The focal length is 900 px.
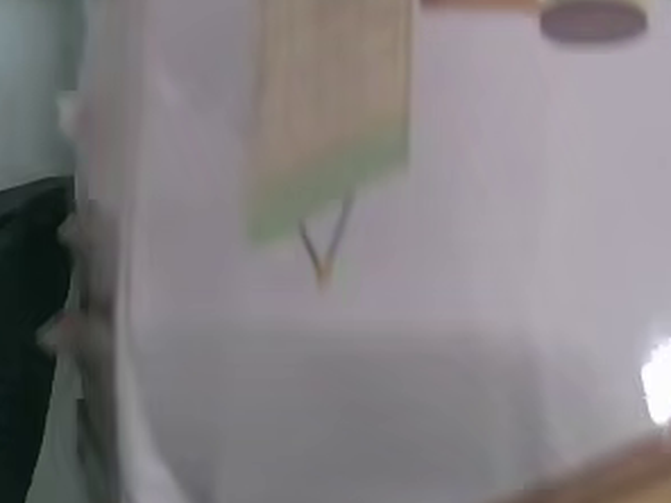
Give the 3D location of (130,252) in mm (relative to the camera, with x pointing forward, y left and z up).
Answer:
(67, 16, 0)

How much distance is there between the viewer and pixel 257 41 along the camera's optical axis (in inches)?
2.56

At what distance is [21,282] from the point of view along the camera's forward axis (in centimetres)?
8.0

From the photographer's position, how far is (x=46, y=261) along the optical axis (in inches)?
3.32

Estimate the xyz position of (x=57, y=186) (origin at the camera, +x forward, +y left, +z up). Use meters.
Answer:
(0.086, 0.027, 0.006)

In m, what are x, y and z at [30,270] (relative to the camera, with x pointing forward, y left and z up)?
(0.081, 0.028, -0.002)

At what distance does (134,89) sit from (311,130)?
0.64 inches

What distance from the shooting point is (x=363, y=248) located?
61mm

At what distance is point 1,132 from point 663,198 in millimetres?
71

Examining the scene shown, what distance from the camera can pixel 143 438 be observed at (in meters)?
0.065

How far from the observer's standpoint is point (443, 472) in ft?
0.196

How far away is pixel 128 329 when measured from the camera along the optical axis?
2.62 inches

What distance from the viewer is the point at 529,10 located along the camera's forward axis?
0.060 metres

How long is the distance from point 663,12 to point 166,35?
0.120ft

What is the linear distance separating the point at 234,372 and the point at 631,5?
0.121 feet

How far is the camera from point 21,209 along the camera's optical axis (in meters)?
0.080

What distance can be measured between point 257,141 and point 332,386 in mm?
18
